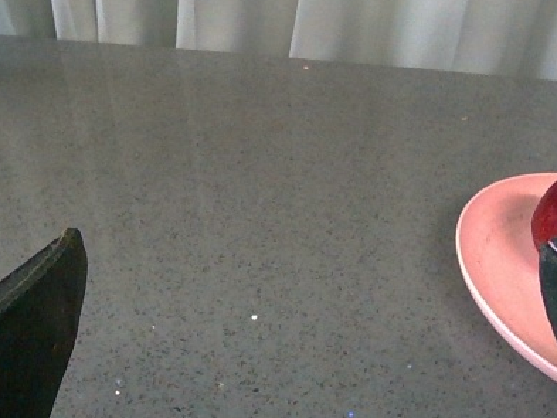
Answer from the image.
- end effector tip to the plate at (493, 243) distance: 388 mm
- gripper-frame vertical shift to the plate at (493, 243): down by 225 mm
